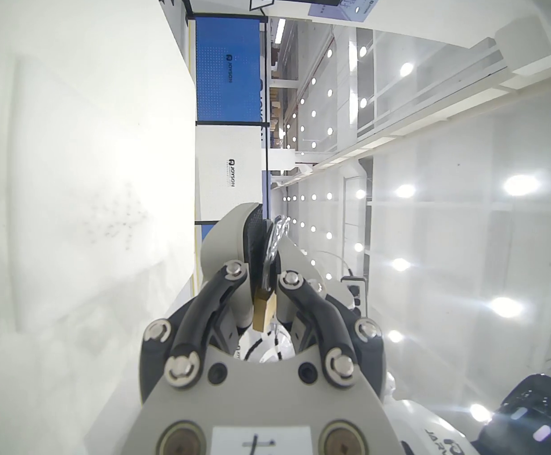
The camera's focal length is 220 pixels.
Operator: What's the range from the camera to the silver shackle at (266, 276) (mm)? Digits only.
Robot: 115
Operator: Could you estimate how far point (426, 420) is from the camera (mm)? Digits only.
Robot: 372
Operator: What distance is point (299, 63) from the camera at (mm)? Digits only.
Robot: 5938
